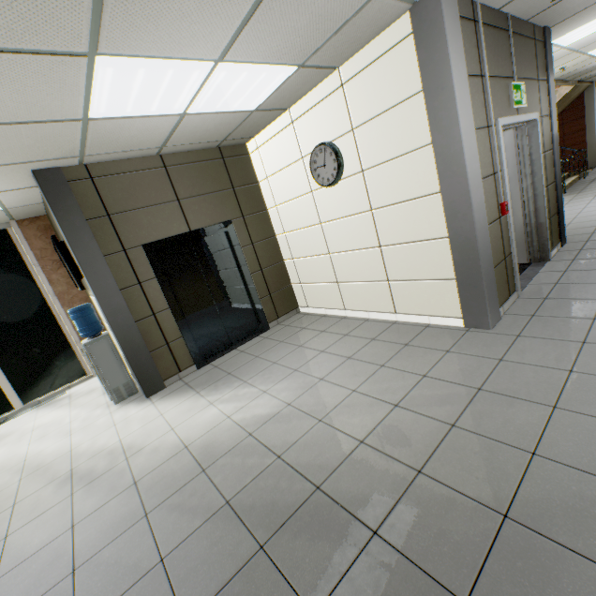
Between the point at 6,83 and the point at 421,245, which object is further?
the point at 421,245

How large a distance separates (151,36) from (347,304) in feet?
13.1

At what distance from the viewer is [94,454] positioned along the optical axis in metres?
3.43

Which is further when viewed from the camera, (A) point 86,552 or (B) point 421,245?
(B) point 421,245

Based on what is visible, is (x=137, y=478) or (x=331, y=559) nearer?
(x=331, y=559)

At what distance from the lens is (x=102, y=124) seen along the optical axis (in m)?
3.08

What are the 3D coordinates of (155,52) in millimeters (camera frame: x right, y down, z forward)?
(-1079, -1861, 2274)

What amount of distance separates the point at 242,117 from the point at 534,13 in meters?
3.91

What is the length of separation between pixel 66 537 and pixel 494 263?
4.85 metres

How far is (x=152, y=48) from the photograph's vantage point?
7.30 ft

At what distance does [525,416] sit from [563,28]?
20.2 ft

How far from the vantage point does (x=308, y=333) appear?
195 inches

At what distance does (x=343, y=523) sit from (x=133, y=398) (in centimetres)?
392

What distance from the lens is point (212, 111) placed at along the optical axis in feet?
11.8

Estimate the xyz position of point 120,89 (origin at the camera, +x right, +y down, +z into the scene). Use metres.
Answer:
(-1.53, -1.80, 2.60)

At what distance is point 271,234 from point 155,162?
7.22ft

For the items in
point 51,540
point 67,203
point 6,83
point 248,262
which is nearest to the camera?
point 6,83

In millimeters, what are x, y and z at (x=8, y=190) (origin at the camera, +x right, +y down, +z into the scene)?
(-3895, -1448, 4049)

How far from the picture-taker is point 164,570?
6.26 ft

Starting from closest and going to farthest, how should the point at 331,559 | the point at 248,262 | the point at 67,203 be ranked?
the point at 331,559
the point at 67,203
the point at 248,262

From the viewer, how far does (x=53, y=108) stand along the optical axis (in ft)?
8.41

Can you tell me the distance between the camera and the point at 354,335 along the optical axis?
4.31m

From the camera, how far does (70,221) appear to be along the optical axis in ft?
12.7
